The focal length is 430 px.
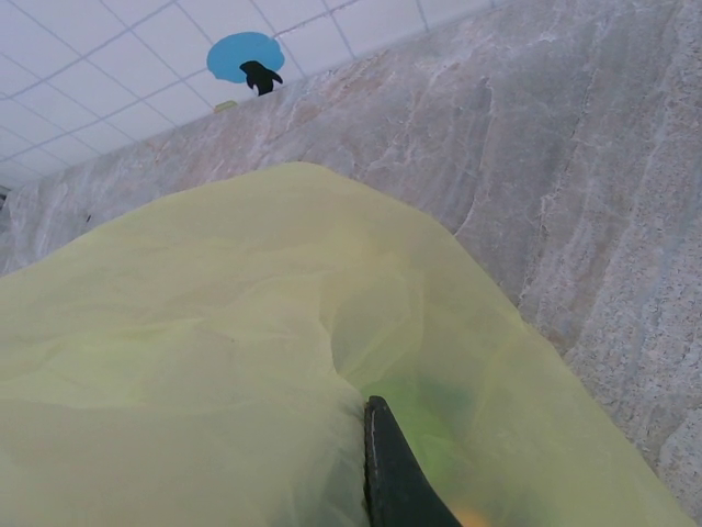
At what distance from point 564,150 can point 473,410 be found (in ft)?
0.59

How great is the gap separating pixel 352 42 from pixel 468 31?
12.0cm

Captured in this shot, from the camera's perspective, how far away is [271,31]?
41.6cm

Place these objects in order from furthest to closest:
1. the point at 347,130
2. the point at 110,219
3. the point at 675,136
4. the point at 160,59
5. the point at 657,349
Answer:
the point at 110,219 → the point at 160,59 → the point at 347,130 → the point at 675,136 → the point at 657,349

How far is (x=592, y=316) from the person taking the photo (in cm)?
24.3

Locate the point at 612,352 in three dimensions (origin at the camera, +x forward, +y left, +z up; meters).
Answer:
(0.233, -0.141, -0.049)

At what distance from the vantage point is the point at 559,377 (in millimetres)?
232

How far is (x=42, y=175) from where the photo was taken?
2.229 ft

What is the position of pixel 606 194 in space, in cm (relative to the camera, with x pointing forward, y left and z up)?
(26.2, -15.5, 4.3)

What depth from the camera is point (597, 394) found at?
0.23m

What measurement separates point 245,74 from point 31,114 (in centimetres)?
30.6

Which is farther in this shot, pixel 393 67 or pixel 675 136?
pixel 393 67

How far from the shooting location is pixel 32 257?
1.904 feet

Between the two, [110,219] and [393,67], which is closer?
[393,67]

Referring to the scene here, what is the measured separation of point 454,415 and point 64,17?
0.50 metres

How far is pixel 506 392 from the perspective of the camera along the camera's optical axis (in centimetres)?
22.7

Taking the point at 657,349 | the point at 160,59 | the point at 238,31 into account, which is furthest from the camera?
the point at 160,59

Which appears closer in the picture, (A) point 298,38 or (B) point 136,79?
(A) point 298,38

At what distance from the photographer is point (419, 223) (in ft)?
1.02

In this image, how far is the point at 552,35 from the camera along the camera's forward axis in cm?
31.9

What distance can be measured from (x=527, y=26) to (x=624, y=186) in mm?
159

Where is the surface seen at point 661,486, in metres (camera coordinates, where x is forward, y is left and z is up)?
(0.204, -0.148, -0.107)

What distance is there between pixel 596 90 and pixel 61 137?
2.114 feet
